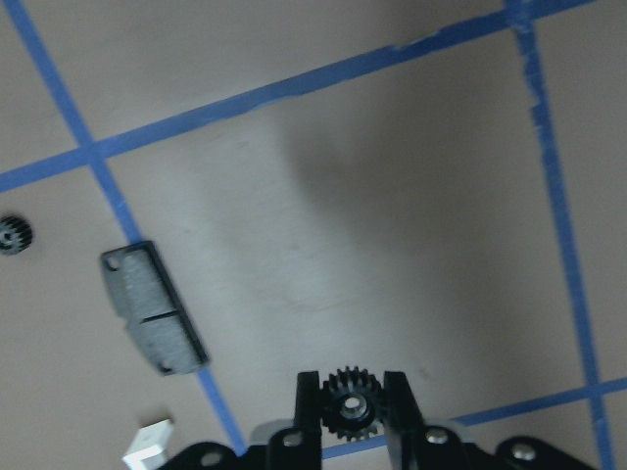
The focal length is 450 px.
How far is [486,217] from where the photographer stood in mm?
263

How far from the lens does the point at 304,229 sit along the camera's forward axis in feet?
0.874

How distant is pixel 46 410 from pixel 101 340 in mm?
74

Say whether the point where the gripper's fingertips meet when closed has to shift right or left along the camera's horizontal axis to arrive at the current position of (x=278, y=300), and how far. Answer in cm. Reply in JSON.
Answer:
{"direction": "left", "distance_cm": 3.6}

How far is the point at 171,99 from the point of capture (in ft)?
0.799

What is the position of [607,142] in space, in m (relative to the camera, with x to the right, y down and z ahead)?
(0.159, -0.052, 0.247)

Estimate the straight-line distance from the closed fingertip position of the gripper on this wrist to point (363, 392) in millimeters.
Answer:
20

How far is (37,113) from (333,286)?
0.192 metres

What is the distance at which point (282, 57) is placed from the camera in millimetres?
236

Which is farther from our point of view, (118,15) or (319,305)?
(319,305)

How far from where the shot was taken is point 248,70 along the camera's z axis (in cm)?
23.8

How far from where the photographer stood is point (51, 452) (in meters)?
0.324

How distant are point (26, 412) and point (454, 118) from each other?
33.8 cm

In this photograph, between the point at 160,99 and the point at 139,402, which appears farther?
the point at 139,402

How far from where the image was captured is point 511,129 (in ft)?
0.807

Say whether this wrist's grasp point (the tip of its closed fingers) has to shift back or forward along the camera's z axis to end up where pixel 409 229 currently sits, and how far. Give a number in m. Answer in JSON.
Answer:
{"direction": "forward", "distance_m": 0.105}

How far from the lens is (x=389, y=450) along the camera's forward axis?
0.354ft

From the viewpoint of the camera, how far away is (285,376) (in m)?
0.300

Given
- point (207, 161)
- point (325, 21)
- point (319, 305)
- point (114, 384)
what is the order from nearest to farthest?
point (325, 21) → point (207, 161) → point (319, 305) → point (114, 384)

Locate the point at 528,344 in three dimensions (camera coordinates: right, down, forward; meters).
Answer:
(0.136, 0.069, 0.290)

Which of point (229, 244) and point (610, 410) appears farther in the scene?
point (610, 410)

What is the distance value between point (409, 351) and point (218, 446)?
0.203 meters

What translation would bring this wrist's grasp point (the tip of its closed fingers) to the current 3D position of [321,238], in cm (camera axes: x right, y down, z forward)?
(-0.9, -5.6, 10.8)

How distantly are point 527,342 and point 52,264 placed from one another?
0.982 feet

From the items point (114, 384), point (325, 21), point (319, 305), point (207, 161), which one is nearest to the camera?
point (325, 21)

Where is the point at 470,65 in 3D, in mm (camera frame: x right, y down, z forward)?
(80, -89, 235)

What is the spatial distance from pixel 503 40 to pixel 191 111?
16.6 centimetres
